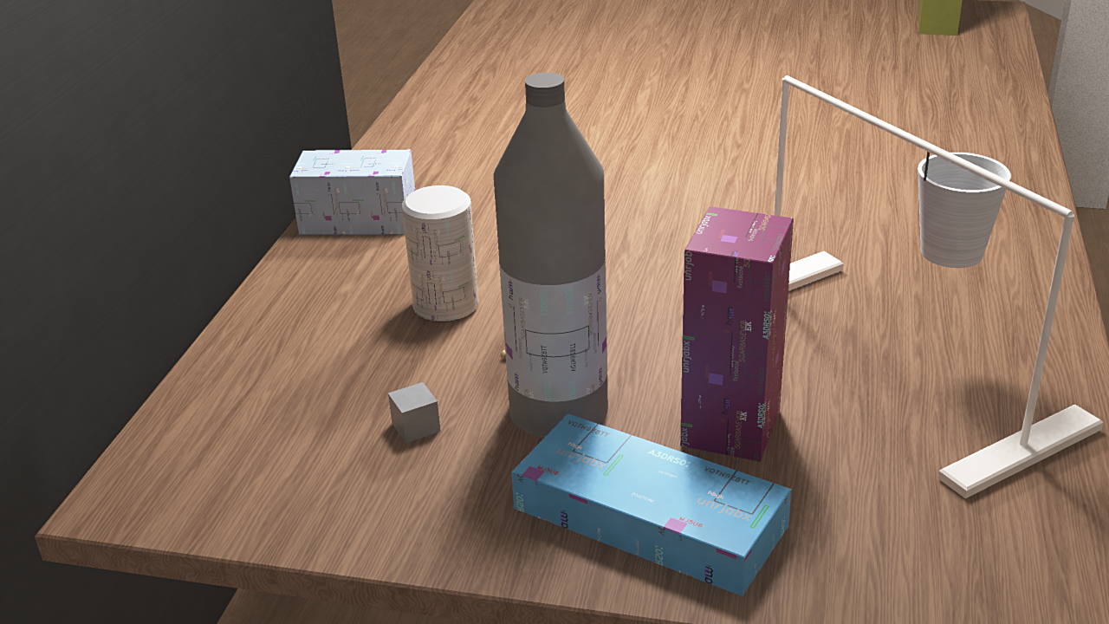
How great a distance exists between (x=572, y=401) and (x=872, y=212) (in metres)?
0.515

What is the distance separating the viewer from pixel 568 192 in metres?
0.981

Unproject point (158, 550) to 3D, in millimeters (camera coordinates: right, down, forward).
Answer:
(-310, 187, 1004)

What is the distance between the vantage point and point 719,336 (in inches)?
40.01

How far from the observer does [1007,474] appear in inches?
40.74

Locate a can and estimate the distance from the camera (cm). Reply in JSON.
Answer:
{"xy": [440, 253], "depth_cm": 122.0}

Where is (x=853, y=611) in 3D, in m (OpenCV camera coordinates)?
(0.216, 0.216, 0.923)

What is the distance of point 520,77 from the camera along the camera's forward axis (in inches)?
70.72

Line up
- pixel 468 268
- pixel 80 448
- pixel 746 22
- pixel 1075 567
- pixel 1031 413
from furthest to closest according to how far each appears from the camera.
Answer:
pixel 746 22, pixel 80 448, pixel 468 268, pixel 1031 413, pixel 1075 567

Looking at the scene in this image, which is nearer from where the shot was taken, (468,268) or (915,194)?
(468,268)

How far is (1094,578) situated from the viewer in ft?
3.089

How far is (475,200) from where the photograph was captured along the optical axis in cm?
148.6

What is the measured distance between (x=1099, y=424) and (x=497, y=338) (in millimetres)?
543

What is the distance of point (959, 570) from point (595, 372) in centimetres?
32.9

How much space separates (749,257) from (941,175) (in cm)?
24.2

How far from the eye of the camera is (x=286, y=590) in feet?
3.259

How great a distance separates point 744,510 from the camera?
960 millimetres

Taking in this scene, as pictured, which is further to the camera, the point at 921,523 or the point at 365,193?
the point at 365,193
